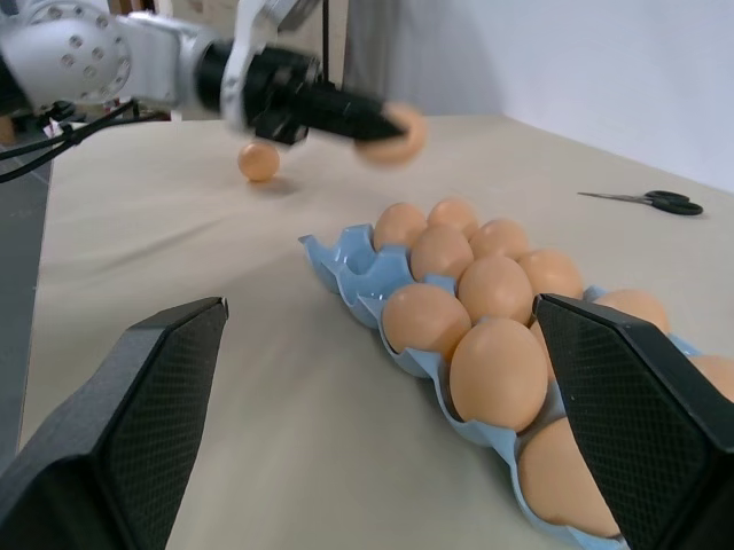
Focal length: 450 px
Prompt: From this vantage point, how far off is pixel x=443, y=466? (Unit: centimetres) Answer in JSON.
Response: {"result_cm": 20}

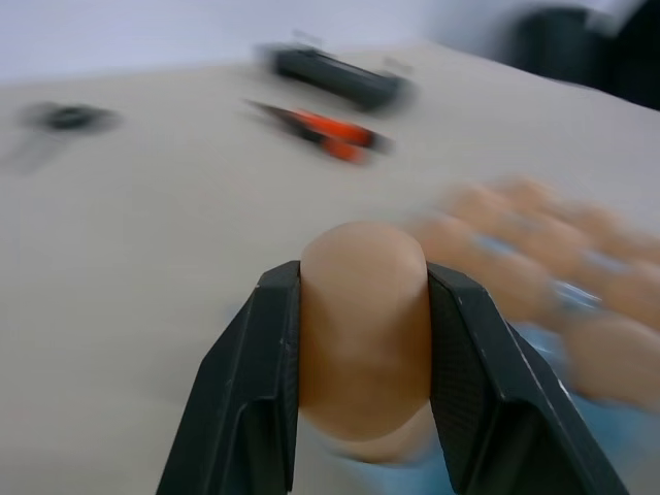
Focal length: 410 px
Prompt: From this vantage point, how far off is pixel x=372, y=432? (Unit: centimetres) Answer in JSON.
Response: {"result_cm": 8}

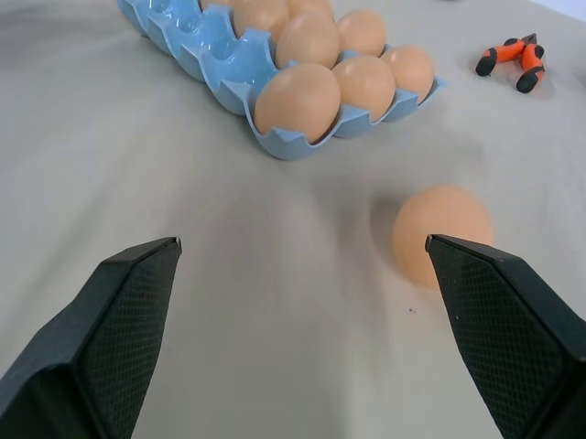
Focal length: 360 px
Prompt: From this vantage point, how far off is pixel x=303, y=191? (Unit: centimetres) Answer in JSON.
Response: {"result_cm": 21}

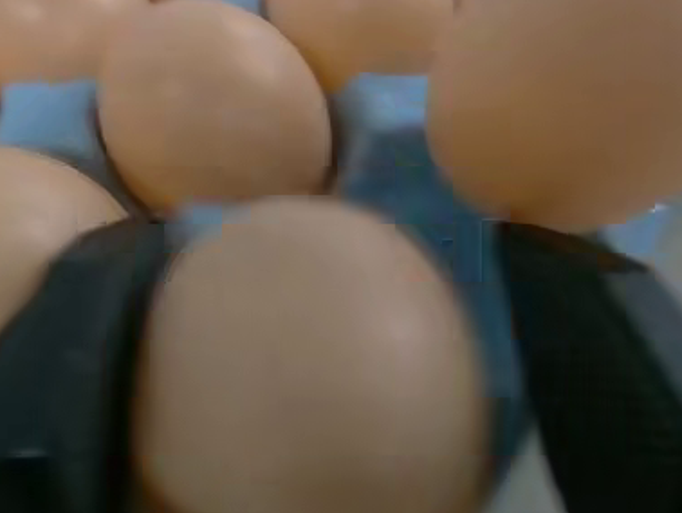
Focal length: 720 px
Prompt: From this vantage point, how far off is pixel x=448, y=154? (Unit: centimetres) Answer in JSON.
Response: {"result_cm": 10}

